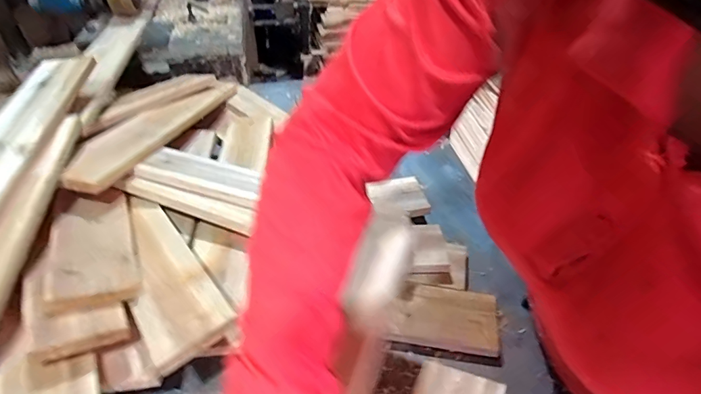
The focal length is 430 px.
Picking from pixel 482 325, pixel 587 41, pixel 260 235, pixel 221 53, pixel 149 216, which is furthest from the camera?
pixel 221 53

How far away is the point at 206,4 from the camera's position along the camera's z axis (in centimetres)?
110.7

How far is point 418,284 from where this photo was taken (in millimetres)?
553

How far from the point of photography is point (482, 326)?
51.2 centimetres

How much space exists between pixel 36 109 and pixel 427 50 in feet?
1.861

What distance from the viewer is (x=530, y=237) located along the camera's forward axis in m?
0.247

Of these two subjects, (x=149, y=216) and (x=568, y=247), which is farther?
(x=149, y=216)

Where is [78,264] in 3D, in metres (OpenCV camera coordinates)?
(-0.290, 0.072, 0.458)

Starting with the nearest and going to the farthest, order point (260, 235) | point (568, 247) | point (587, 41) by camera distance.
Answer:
1. point (587, 41)
2. point (568, 247)
3. point (260, 235)

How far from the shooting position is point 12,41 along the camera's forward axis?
1058mm

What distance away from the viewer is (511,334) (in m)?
0.523

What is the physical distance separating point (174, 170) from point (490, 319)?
46.7cm

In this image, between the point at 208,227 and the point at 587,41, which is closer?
the point at 587,41

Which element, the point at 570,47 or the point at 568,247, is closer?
the point at 570,47

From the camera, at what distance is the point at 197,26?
1026 millimetres

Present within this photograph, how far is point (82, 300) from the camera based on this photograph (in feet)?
1.376

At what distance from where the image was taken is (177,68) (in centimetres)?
98.2

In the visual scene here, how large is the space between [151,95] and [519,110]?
721 millimetres

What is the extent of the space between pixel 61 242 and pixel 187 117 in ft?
1.076

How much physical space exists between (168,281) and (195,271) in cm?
3.0

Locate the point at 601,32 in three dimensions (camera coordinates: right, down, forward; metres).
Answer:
(0.101, -0.066, 0.174)

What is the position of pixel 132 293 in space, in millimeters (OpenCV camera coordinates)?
(-222, 98, 438)

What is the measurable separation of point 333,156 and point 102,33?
35.06 inches
